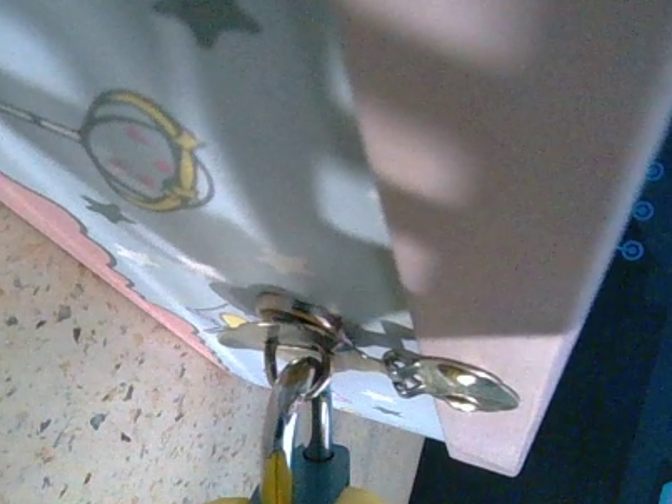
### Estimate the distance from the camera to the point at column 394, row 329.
0.077 metres

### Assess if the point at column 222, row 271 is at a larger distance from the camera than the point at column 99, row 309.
nope

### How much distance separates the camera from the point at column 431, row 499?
0.628 metres

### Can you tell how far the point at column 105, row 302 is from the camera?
0.115 metres

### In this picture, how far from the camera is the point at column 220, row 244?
0.073 metres

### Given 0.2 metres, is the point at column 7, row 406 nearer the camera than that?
yep

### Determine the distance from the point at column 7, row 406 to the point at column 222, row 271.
0.046 metres

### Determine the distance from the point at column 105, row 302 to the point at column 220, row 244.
0.052 metres

